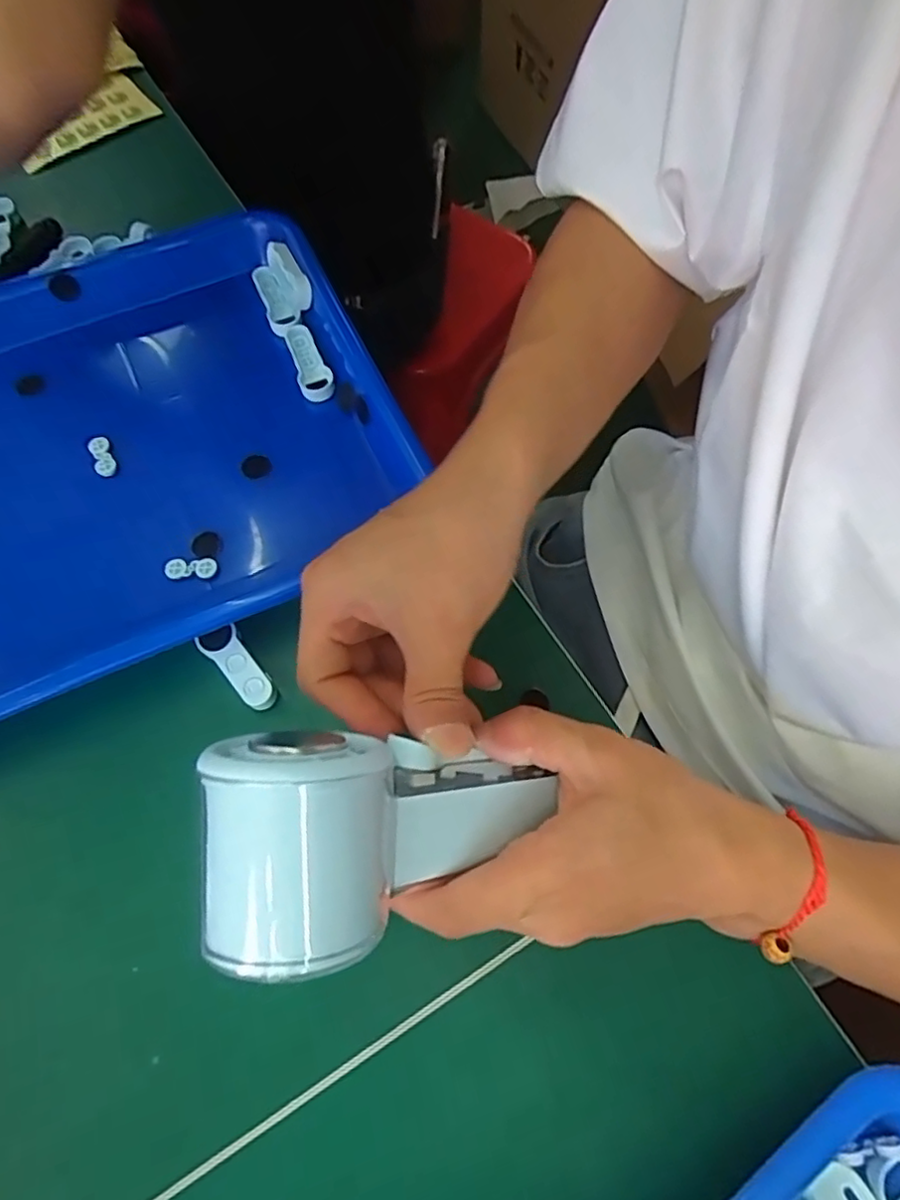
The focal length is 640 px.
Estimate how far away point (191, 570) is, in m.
0.31
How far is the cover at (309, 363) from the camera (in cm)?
36.0
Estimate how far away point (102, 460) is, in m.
0.33
